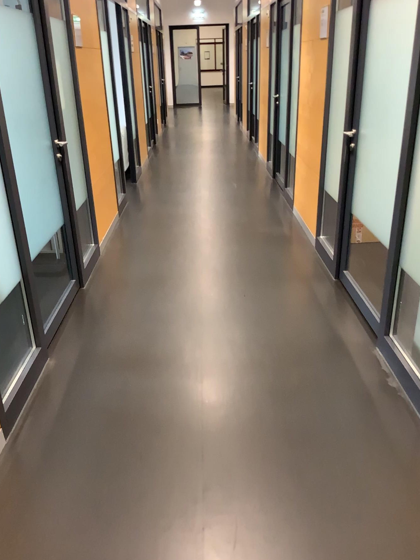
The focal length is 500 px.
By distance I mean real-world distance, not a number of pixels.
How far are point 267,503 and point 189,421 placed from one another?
54 cm

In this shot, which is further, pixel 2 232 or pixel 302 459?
pixel 2 232

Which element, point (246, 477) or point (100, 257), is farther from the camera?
point (100, 257)

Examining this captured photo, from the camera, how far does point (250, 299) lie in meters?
3.31

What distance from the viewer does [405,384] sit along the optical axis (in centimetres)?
234

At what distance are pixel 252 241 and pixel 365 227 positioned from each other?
971 mm

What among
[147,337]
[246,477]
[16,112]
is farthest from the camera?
[147,337]

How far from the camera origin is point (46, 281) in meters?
3.25

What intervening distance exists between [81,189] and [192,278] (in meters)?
1.04

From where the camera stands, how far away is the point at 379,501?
180 centimetres

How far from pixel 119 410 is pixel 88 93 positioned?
2.61 meters

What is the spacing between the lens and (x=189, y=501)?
5.96ft

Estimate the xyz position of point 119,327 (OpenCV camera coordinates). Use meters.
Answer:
(-0.55, 0.29, 3.00)

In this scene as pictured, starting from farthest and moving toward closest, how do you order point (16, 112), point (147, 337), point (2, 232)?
point (147, 337), point (16, 112), point (2, 232)

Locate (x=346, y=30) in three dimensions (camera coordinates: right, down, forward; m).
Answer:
(0.93, -1.71, 3.37)

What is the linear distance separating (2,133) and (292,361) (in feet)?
5.87

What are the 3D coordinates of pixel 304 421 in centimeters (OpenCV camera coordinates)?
(41, 62, 220)

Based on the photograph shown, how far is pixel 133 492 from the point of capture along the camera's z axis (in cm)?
186

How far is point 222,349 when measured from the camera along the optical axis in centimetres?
276

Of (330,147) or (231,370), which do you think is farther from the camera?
(330,147)

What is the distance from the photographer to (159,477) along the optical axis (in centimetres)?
192

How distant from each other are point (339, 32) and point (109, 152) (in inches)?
91.7

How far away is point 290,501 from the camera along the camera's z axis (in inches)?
71.0
